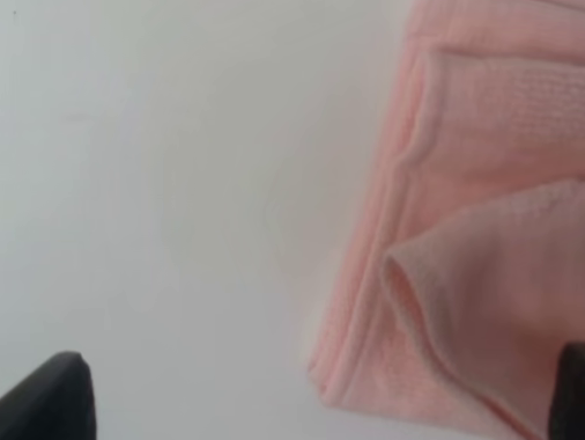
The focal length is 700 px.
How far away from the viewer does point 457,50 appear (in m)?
0.193

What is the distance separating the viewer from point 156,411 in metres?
0.227

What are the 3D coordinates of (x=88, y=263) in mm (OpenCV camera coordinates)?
(-61, 13, 210)

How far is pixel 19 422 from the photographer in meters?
0.086

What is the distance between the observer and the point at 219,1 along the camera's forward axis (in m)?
0.187

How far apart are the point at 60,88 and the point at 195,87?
3.7 cm

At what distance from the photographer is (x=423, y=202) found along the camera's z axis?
0.206 metres

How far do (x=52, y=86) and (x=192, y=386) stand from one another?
101 millimetres

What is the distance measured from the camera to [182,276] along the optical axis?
21.2 centimetres

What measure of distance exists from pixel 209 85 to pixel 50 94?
4.4 cm

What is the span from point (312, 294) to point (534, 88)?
87mm

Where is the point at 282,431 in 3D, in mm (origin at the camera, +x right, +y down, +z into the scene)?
(-3, 68, 232)

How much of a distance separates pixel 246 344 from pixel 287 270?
0.028 m

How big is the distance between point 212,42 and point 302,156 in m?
0.041

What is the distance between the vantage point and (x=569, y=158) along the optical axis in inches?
7.76

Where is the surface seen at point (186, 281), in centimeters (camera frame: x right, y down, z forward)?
(-3.2, 1.9, 21.3)

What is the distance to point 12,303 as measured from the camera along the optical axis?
0.699ft

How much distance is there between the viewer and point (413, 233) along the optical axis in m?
0.208
